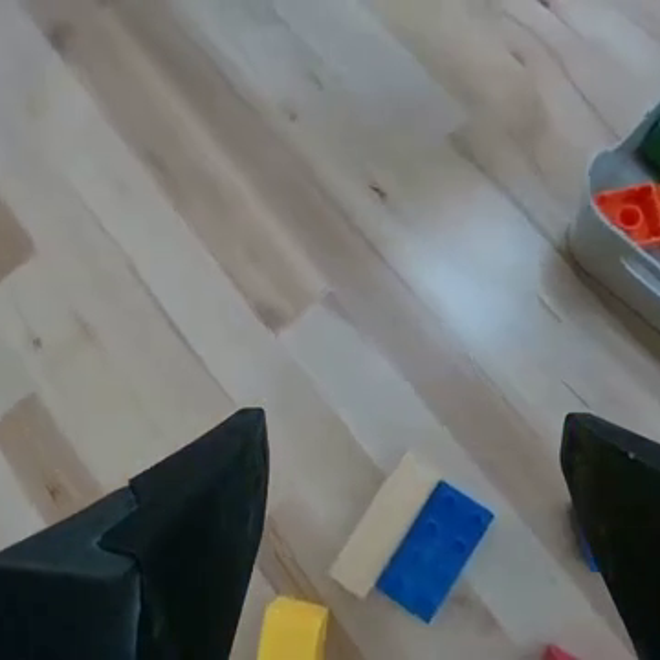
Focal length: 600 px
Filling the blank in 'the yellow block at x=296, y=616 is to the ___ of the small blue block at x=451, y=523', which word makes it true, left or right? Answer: Left.
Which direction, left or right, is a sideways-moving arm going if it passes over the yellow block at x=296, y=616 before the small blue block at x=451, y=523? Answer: Right.
